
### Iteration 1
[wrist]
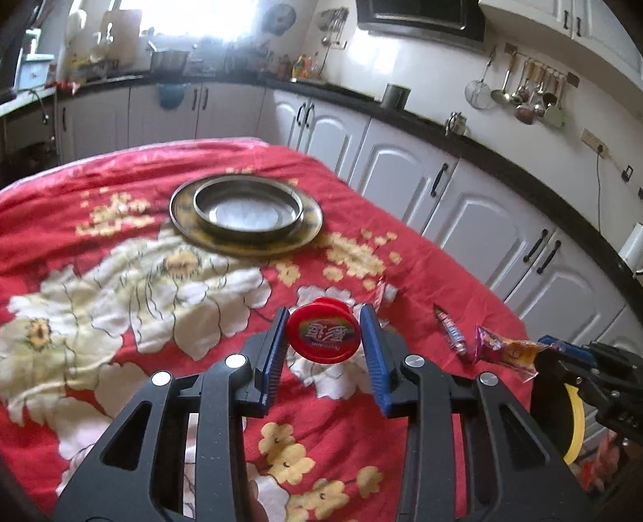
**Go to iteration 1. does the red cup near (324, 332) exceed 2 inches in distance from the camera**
yep


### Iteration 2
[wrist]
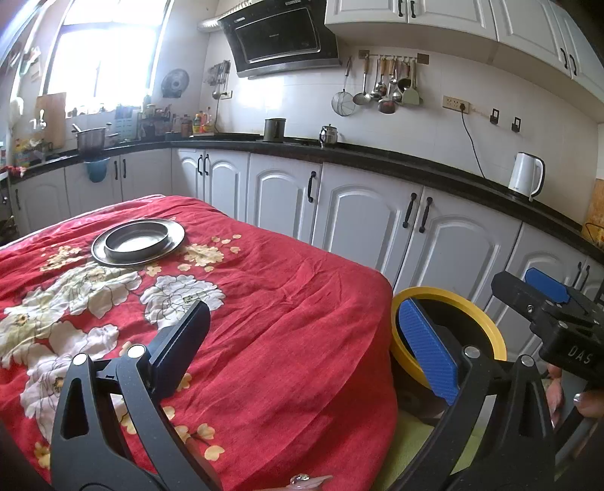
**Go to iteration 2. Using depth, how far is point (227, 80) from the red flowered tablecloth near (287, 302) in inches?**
about 85.4 inches

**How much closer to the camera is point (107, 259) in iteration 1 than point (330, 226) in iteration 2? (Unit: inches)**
30.2 inches

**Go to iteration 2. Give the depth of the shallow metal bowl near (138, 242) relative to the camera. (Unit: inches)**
about 14.5 inches

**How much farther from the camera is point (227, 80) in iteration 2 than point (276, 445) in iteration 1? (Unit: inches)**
61.1 inches

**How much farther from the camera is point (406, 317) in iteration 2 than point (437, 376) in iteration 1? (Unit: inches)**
1.3 inches

